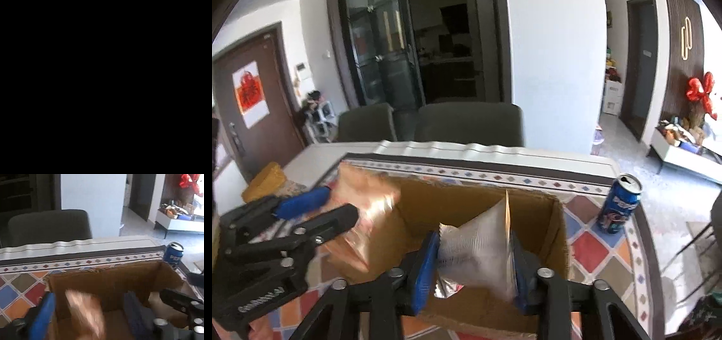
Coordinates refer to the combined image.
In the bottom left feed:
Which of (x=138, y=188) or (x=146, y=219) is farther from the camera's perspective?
(x=138, y=188)

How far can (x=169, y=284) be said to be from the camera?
269mm

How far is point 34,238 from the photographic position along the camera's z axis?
55.5cm

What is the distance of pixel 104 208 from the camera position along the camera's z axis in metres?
1.333

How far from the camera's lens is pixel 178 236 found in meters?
2.432

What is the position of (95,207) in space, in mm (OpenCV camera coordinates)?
(-56, -460, 1301)

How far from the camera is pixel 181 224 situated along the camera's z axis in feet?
7.103

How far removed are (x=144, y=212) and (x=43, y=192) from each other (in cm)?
232.2

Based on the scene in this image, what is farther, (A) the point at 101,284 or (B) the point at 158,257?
(B) the point at 158,257

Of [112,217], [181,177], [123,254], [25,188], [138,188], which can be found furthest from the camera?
[138,188]

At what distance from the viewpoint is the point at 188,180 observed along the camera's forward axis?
1.922 m

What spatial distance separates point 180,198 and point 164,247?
2314 millimetres

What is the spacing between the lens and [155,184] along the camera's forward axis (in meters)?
2.278

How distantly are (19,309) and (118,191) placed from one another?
50.13 inches

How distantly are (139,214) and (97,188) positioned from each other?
7.132ft

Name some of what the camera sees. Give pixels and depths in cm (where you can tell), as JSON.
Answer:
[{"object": "blurred orange-pink snack packet", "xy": [88, 323]}, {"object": "blue Pepsi can", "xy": [174, 254], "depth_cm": 40.9}, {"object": "open cardboard box", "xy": [107, 270], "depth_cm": 24.4}]

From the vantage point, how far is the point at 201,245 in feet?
7.545

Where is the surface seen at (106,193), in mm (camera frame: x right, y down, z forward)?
(52, -586, 1243)
